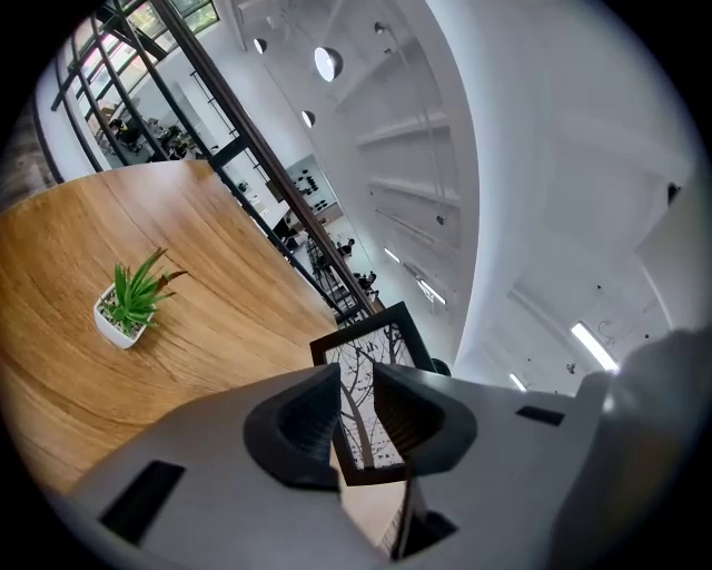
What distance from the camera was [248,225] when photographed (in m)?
0.545

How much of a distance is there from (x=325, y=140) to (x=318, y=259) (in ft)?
11.892

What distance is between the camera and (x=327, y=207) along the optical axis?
19.161 ft

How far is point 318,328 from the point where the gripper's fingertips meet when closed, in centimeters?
60.0

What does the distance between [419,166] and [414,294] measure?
404.2cm

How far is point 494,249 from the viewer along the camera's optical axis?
1.584 m

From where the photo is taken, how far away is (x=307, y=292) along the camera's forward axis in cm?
80.4

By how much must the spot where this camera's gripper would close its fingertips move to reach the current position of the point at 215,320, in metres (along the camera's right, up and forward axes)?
(-0.247, -0.008, 0.122)

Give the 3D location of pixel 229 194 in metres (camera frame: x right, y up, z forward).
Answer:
(-0.474, 0.335, 0.496)

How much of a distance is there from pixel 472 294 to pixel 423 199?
2497mm

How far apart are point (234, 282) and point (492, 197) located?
1.779 metres

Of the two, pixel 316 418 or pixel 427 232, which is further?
pixel 427 232

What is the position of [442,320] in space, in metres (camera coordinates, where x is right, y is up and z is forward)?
(2.775, -1.182, 5.045)

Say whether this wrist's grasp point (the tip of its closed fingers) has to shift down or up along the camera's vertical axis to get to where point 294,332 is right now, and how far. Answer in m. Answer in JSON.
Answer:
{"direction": "down", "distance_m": 0.090}

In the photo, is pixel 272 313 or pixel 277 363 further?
pixel 272 313

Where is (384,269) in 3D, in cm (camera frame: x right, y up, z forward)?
(104.9, 52.2, 628.3)

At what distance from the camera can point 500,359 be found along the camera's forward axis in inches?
145.29

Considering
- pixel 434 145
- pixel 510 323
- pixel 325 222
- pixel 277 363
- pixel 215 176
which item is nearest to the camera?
pixel 277 363

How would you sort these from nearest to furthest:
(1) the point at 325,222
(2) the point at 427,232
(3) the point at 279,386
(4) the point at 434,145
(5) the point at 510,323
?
(3) the point at 279,386 < (4) the point at 434,145 < (5) the point at 510,323 < (2) the point at 427,232 < (1) the point at 325,222

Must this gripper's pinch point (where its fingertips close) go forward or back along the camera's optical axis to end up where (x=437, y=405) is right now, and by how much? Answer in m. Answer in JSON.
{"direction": "back", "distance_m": 0.058}

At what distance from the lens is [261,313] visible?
37.4cm

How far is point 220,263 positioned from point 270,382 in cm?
37.4

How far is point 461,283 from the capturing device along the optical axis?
6.518 ft

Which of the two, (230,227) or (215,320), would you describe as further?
(230,227)

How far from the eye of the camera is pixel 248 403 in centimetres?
5.0

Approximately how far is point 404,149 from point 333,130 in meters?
2.495

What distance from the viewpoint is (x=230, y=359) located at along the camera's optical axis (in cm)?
22.1
